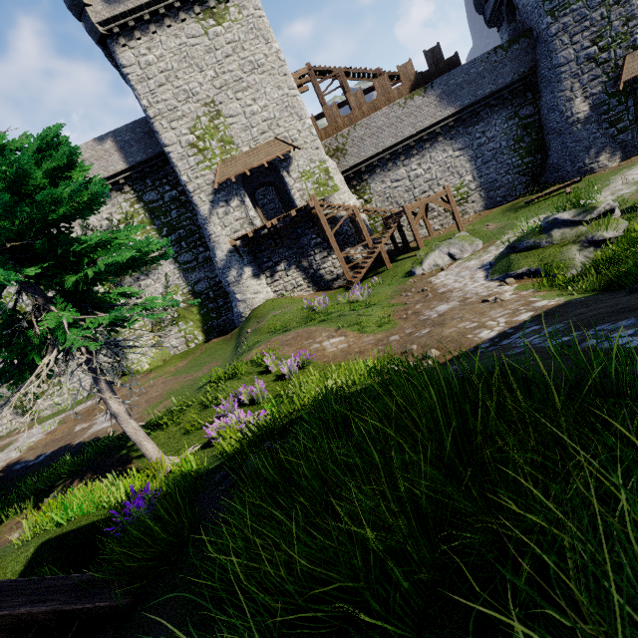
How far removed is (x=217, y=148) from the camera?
21391mm

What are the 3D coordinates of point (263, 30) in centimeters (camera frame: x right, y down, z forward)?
(-359, -1873, 2070)

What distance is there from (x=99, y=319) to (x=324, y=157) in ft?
67.8

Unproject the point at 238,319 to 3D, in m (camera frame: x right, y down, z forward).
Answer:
(-5.88, 0.04, 23.38)

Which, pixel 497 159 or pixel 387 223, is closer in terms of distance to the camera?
pixel 387 223

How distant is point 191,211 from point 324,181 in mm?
10428

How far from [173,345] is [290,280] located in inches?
438

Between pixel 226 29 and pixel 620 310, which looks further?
pixel 226 29

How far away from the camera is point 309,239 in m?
23.2

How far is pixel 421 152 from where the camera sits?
80.3ft

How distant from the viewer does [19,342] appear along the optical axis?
21.3 ft

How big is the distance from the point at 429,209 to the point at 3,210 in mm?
25553

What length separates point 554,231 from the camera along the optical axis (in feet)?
34.5

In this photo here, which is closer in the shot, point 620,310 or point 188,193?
point 620,310

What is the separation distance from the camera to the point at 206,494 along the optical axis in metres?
4.50

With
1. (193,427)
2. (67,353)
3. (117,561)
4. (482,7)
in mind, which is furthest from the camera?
(482,7)

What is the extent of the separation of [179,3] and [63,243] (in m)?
22.7

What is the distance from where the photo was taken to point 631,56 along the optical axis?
19.2 meters

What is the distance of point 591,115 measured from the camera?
20.7 metres

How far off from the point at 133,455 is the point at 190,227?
64.0 feet

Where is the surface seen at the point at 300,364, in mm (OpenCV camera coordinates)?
(-571, 1404, 9875)

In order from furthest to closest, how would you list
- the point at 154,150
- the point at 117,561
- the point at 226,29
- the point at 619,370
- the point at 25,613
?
the point at 154,150
the point at 226,29
the point at 117,561
the point at 25,613
the point at 619,370

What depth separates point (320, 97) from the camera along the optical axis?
2478cm
